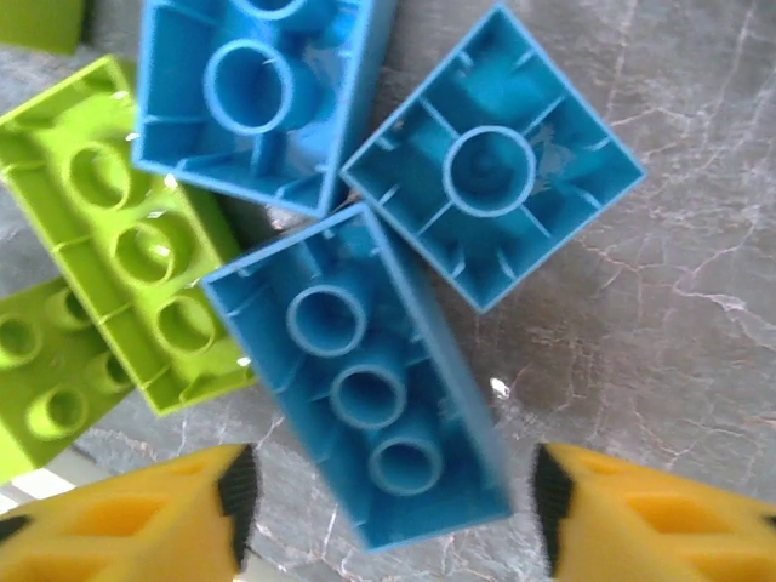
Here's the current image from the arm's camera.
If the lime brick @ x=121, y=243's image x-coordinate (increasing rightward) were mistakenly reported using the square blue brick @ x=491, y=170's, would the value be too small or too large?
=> Too large.
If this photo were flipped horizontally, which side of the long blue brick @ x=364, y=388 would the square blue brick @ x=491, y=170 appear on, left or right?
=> Left.
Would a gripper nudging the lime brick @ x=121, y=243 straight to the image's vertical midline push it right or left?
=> Right.
